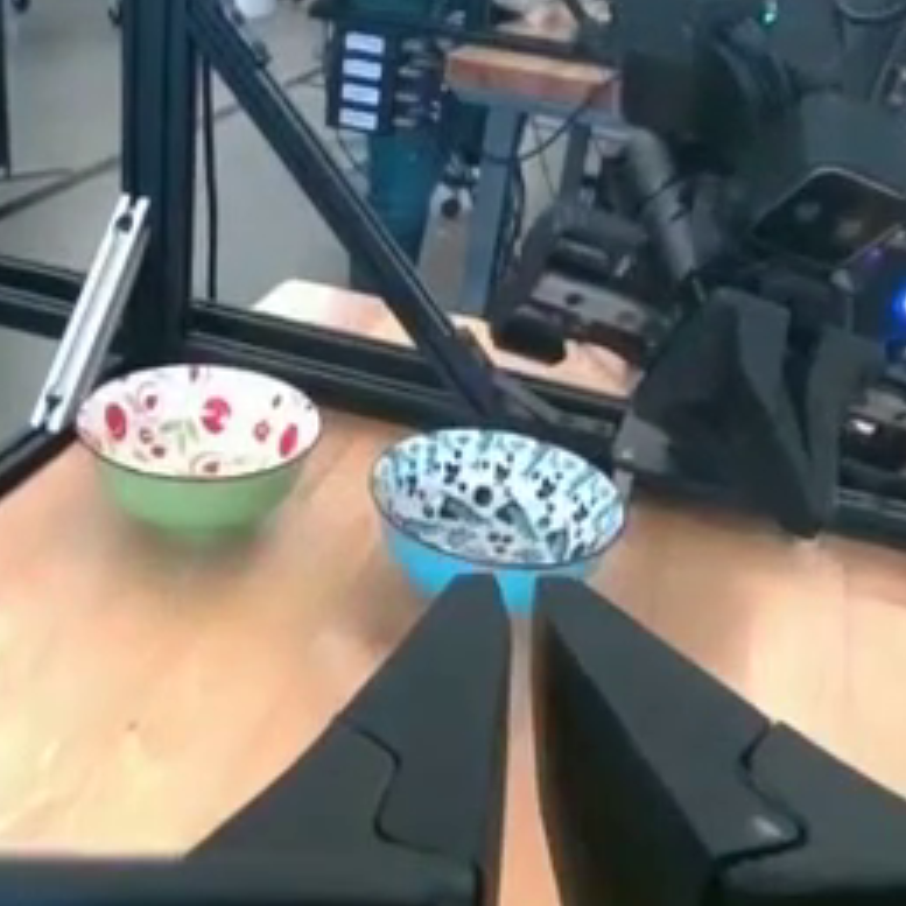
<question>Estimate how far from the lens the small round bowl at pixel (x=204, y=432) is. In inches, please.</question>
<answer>27.0 in</answer>
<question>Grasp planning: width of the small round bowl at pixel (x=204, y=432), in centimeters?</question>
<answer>12.0 cm</answer>
